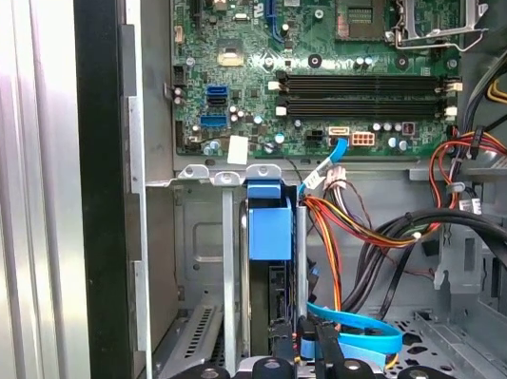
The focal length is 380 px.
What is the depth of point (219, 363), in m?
0.239
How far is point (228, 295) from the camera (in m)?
0.198
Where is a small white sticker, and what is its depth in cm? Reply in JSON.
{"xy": [240, 143], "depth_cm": 27.8}
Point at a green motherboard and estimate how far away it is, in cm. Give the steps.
Location: (288, 65)
Opposite edges: (173, 64), (458, 64)
Size in the image = 458 - 173 = 285 px
Real size ≈ 24.7 cm
Distance from the camera = focal length × real size / size in the image = 380 × 24.7 / 285 = 32.9 cm
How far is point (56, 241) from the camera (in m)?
0.348
